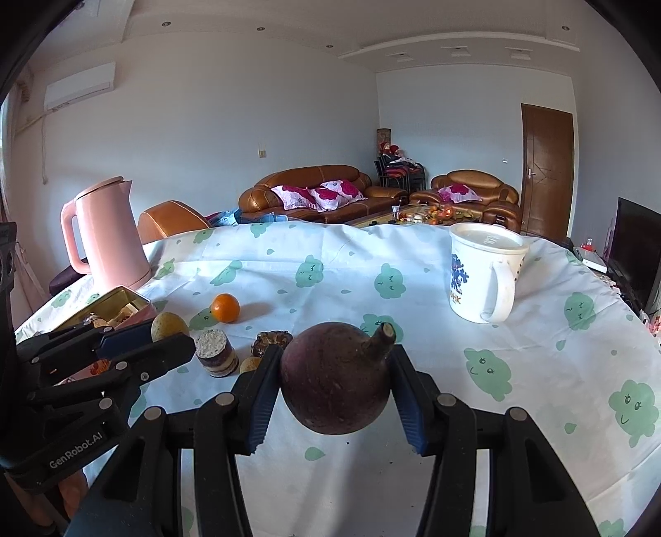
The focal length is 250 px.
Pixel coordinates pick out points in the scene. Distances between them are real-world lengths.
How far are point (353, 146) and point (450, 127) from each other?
1651 mm

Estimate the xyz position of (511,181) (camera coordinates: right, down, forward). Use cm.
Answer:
(271.4, -157.8, 293.4)

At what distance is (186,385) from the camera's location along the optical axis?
197 millimetres

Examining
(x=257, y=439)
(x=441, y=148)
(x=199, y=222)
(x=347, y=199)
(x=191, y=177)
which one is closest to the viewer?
(x=257, y=439)

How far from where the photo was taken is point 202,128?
2.028m

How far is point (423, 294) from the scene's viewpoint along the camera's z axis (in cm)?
32.2

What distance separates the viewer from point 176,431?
60 millimetres

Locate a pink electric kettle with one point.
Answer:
(112, 240)

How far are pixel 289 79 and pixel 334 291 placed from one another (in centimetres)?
353.1

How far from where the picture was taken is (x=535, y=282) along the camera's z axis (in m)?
0.271

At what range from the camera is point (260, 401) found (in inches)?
3.17

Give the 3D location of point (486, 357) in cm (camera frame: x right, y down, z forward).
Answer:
(14.9, 7.1, 20.8)

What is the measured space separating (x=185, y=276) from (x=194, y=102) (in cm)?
263.6

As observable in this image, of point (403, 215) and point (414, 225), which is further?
point (403, 215)

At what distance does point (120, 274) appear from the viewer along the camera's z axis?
1.188 feet

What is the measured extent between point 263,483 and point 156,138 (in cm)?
278.9

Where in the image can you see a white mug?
(483, 277)

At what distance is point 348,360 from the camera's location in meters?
0.093

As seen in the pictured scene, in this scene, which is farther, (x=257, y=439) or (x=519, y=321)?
(x=519, y=321)
